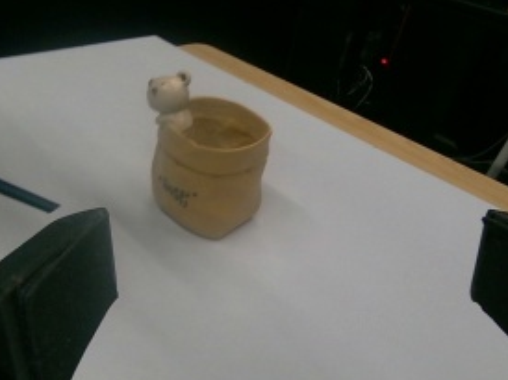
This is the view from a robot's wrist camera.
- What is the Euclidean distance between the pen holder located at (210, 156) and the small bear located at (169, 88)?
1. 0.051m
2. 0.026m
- 1
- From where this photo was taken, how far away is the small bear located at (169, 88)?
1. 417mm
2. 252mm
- 2
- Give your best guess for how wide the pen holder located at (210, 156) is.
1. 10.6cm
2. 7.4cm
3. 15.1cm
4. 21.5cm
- 2
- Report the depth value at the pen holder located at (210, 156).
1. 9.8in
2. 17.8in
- 1
